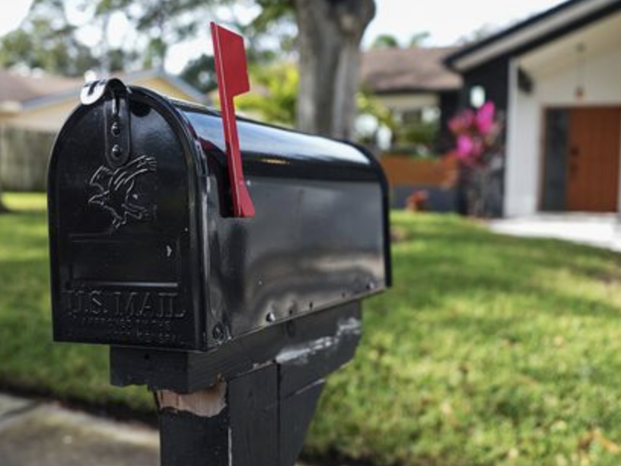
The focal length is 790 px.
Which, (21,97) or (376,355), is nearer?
(376,355)

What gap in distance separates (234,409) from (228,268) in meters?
0.32

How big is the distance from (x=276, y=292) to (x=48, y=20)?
50.2 metres

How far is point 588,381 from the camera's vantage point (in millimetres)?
3476

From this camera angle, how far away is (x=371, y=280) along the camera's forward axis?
201cm

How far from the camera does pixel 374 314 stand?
450 centimetres

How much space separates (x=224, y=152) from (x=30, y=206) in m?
12.9

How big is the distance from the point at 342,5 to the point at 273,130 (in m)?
5.72

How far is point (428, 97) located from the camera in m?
19.1

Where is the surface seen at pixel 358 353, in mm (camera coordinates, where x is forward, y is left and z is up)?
(3858, -233, -589)

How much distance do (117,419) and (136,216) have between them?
2.48 meters

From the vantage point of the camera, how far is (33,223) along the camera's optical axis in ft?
31.4

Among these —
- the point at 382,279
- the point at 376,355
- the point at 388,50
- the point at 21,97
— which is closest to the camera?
the point at 382,279

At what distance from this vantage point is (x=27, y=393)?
3.93 meters

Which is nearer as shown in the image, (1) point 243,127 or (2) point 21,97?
(1) point 243,127

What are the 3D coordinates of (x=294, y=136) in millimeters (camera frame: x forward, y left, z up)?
(1699, 35, 206)

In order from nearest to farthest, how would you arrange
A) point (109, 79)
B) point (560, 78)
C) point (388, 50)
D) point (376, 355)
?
point (109, 79) → point (376, 355) → point (560, 78) → point (388, 50)

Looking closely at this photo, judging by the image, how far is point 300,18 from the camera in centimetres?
731

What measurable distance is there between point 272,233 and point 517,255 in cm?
551

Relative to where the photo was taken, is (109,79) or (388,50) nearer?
(109,79)

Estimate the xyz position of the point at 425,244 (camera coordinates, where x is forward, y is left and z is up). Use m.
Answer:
(7.29, -1.07, -0.11)

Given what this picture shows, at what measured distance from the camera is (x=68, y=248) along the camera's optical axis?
1.42m

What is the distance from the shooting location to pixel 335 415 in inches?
130
